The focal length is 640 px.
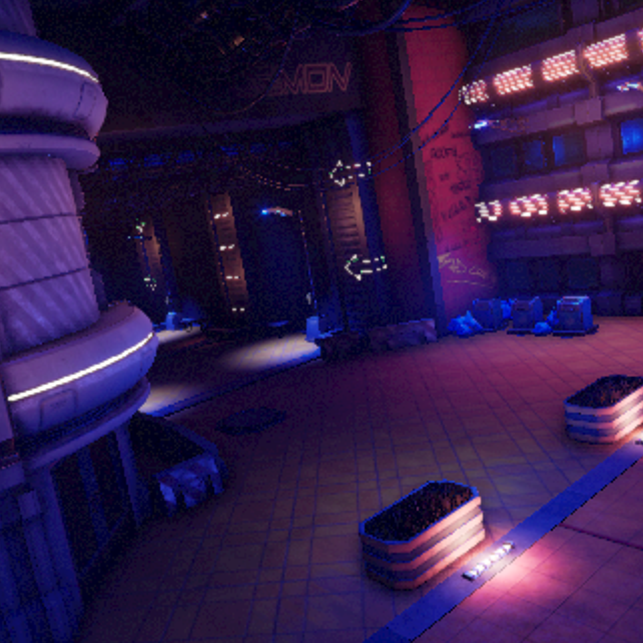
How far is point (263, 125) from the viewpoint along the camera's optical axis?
2448 cm

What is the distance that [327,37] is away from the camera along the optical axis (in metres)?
24.4

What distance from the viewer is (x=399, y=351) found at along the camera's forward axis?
24770 mm

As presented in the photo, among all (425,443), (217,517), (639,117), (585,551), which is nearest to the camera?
(585,551)

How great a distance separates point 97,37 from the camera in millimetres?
18140

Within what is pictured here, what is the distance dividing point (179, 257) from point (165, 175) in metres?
15.0

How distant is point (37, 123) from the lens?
30.9ft

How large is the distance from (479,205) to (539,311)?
5.31 metres

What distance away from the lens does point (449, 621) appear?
9.43 metres

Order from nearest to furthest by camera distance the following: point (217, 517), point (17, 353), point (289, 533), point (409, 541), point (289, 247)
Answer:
point (17, 353)
point (409, 541)
point (289, 533)
point (217, 517)
point (289, 247)

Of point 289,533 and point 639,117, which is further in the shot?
point 639,117

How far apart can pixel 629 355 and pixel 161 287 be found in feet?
91.4

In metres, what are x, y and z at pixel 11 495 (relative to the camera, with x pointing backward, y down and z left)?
(-9.15, 2.64, 4.73)

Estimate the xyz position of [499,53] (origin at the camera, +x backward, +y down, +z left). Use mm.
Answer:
(-26018, -10459, -6680)

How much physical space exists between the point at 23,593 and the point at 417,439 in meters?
9.65

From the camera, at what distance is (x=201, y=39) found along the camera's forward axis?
60.5 ft

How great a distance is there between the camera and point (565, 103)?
966 inches

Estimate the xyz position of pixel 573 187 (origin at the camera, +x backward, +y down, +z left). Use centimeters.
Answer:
(-2485, -492, -893)

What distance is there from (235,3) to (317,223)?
13.9 meters

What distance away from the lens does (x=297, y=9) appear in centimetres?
1518

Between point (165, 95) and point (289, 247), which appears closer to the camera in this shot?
point (165, 95)

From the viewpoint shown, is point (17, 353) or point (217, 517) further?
point (217, 517)

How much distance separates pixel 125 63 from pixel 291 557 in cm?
1506
